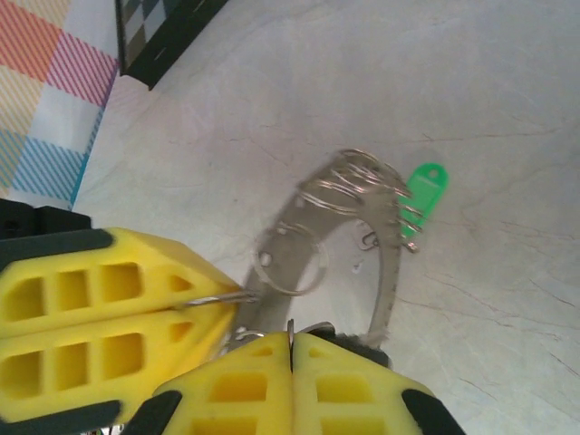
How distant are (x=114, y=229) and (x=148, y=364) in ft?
0.120

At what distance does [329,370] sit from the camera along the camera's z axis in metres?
0.071

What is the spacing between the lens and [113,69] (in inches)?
24.23

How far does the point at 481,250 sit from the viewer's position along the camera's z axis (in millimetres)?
189

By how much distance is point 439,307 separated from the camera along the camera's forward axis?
0.646ft

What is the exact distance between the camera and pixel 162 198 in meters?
0.402

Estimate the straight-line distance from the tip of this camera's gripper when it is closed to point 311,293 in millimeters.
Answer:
161

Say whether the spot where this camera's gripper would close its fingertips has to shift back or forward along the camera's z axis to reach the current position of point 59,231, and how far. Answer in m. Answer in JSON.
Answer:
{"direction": "forward", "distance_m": 0.049}

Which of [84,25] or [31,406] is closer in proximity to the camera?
[31,406]

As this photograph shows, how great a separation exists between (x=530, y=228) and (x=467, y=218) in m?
0.030

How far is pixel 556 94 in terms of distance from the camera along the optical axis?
18.1cm

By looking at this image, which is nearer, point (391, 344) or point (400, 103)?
point (391, 344)

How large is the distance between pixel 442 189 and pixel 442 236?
0.090ft

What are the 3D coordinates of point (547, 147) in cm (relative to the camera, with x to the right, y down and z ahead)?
(13.3, -3.6, 17.9)

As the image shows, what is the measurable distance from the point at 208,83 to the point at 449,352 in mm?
342

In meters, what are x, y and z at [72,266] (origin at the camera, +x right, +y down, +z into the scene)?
(-0.056, 0.013, 0.093)

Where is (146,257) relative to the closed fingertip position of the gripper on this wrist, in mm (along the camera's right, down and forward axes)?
(-39, -25, 3)

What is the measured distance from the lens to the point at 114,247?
95 millimetres

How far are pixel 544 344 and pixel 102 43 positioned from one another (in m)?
0.701

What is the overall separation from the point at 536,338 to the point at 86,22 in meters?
0.704

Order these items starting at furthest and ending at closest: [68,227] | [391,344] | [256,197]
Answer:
[256,197]
[391,344]
[68,227]

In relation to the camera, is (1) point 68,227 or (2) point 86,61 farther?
(2) point 86,61

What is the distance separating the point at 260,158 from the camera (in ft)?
1.024

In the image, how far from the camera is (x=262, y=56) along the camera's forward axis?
33.9cm

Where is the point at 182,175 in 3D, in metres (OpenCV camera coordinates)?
(-0.112, -0.047, 0.386)

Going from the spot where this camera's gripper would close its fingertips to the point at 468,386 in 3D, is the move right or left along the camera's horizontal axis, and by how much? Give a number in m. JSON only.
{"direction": "right", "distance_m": 0.092}

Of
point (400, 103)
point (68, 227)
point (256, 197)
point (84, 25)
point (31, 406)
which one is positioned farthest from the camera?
point (84, 25)
